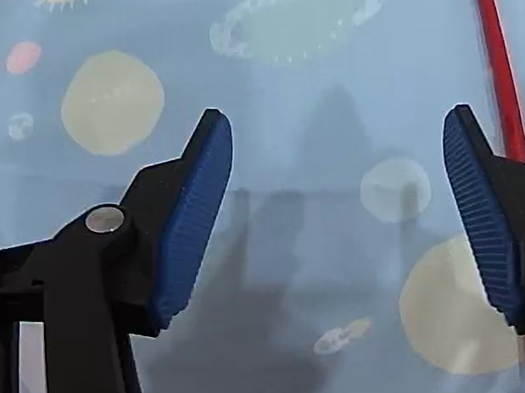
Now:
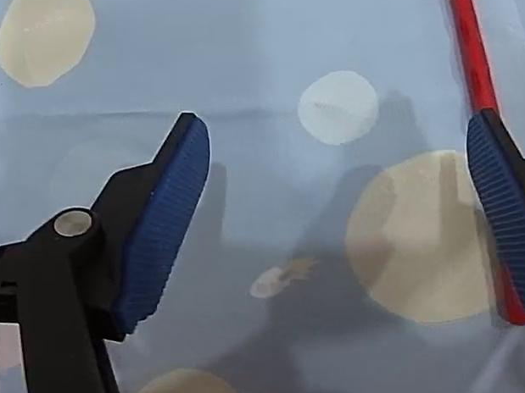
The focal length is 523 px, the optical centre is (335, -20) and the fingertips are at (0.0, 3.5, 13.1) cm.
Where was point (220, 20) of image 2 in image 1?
[286, 104]
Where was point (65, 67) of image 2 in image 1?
[134, 138]
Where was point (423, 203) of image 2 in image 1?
[468, 275]
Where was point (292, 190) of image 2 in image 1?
[352, 260]
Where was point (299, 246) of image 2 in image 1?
[358, 310]
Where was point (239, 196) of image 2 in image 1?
[304, 262]
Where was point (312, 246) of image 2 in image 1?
[369, 310]
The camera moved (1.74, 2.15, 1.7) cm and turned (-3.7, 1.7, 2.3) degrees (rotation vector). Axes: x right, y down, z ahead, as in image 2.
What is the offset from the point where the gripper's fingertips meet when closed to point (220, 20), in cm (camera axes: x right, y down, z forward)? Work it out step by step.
Same point in image 1: (286, 104)
Lens distortion: small
Without the rotation = (286, 104) rotated by (3.7, -1.7, -2.3) degrees = (275, 71)
Parallax in x = 275 - 220 = 55 px
Pixels from centre = 275 - 335 = -60 px
Depth = (focal length * move right - pixels from centre * move ahead) / parallax = (523 * 1.74 - (-60) * 1.7) / 55 = (910.02 - (-102)) / 55 = 1012.02 / 55 = 18.4 cm
Right of the camera = (x - centre x) * depth / focal length = (220 - 335) * 18.4 / 523 = -4.0 cm
Down from the camera = (y - centre y) * depth / focal length = (20 - (-20)) * 18.4 / 523 = 1.4 cm
Offset = (right, down, depth) - fingertips = (-4.0, 1.4, 18.4) - (0.0, 3.5, 13.1) = (-4.0, -2.1, 5.3) cm
Is that point where the fingertips would close? no
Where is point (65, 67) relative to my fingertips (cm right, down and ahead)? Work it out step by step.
Same point in image 1: (134, 138)
Lens distortion: too large to triangulate
Depth ~ 17.2 cm
Right of the camera ~ -9.9 cm
Down from the camera ~ 3.2 cm
Offset = (right, down, depth) - fingertips = (-9.9, 3.2, 17.2) - (0.0, 3.5, 13.1) = (-9.9, -0.3, 4.1) cm
Is that point where the fingertips would close? no
